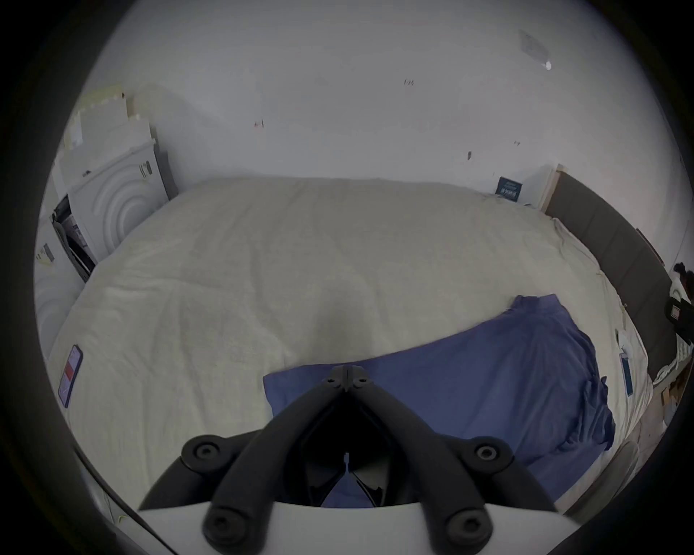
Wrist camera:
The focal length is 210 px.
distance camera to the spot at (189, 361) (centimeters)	23.4
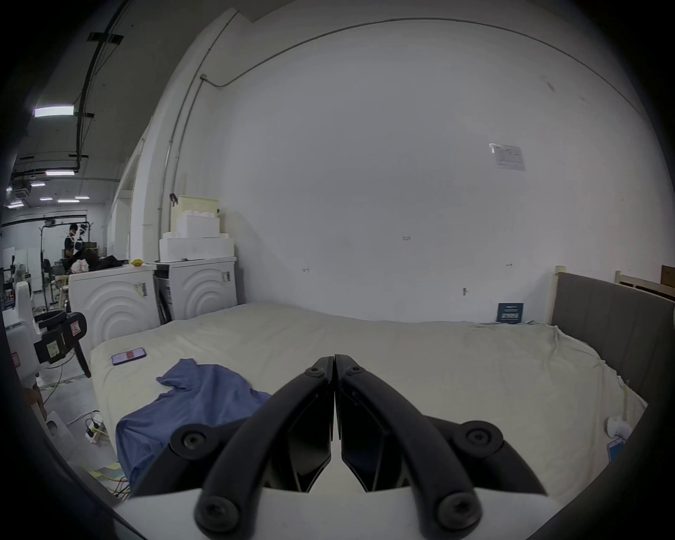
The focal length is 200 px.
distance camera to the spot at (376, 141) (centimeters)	106.0
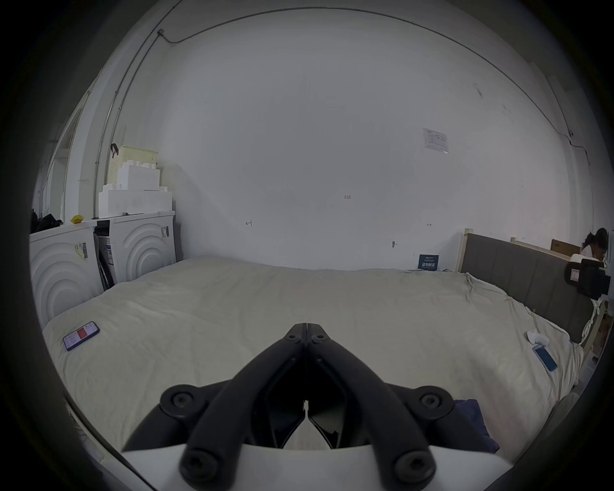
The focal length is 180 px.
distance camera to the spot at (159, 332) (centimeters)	38.3
